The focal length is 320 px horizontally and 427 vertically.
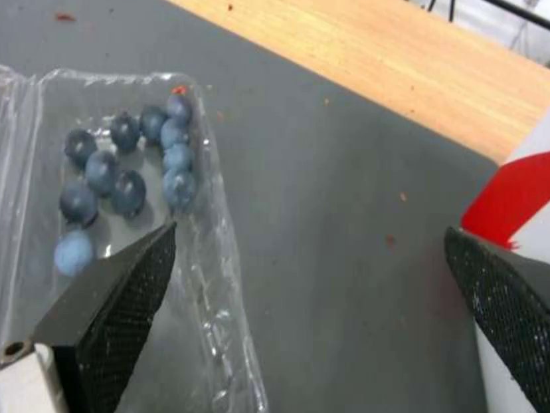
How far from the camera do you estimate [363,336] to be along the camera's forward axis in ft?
0.626

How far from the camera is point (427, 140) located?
0.307 m

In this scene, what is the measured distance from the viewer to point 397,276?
21.8cm

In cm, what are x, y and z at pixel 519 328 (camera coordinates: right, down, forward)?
(6.5, 2.4, 8.3)

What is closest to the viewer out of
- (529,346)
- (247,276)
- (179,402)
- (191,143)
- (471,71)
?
(529,346)

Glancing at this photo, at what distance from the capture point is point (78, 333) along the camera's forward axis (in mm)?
71

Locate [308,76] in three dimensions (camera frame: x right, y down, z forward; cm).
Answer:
(3.4, -9.7, 32.4)

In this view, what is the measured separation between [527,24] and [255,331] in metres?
2.878

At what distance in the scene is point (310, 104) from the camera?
30.1 centimetres

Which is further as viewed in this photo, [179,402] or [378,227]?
[378,227]

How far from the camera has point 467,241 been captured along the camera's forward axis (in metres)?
0.106

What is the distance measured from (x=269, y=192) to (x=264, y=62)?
13.0 cm

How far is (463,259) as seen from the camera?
4.29 inches

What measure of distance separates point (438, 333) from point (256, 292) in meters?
0.119

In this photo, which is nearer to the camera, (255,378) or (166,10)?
(255,378)

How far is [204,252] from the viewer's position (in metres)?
0.199

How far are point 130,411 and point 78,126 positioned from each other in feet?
0.505

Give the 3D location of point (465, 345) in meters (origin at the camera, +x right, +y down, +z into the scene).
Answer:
(0.123, 0.067, 0.202)

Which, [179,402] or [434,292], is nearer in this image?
[179,402]

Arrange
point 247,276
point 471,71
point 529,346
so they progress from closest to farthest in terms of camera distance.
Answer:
point 529,346, point 247,276, point 471,71

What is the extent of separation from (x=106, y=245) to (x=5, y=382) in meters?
0.137

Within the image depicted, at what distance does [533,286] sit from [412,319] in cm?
13.1

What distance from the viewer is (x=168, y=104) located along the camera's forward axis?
23.7 centimetres
